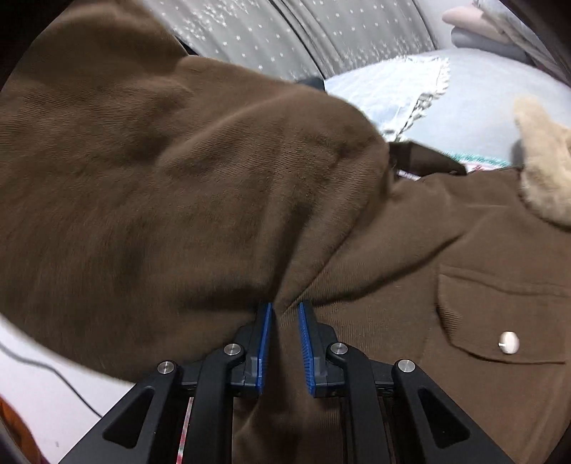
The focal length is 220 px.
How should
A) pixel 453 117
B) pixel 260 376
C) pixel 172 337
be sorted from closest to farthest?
1. pixel 260 376
2. pixel 172 337
3. pixel 453 117

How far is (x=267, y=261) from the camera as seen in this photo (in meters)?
0.097

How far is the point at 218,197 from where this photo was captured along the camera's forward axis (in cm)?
8.8

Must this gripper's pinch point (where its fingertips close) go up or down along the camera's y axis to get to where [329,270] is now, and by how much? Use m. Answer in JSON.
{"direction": "up", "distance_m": 0.027}

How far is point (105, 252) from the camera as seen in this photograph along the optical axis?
0.068m

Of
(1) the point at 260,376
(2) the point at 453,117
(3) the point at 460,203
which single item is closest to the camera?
(1) the point at 260,376

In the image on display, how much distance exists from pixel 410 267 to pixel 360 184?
0.053 meters

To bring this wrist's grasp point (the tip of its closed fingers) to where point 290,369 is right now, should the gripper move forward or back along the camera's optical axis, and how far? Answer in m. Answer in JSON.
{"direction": "back", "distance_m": 0.032}

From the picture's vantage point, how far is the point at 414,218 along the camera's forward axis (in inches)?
4.50

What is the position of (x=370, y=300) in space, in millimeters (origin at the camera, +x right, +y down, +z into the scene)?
(42, 26, 103)

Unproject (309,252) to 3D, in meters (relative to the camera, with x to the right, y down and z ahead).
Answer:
(0.011, 0.001, 0.102)

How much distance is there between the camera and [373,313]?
0.100 m

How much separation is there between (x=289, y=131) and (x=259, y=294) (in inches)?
3.06

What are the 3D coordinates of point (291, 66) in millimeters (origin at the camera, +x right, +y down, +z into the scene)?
(32, -1452, 1289)

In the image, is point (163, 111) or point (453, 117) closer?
point (163, 111)

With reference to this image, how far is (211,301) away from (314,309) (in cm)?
4.9

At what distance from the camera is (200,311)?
90 mm

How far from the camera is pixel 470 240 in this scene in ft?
0.341

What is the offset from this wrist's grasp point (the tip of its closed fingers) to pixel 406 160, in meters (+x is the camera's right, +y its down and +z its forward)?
(0.104, -0.115, 0.032)

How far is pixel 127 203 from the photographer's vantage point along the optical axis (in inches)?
2.91

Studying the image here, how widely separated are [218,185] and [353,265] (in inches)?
2.81

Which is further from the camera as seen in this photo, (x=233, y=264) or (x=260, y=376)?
(x=233, y=264)

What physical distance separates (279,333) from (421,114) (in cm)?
36.5

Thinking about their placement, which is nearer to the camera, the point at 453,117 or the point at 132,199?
the point at 132,199

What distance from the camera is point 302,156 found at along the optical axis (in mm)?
96

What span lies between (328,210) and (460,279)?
0.087m

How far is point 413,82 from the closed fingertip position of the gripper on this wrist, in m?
0.588
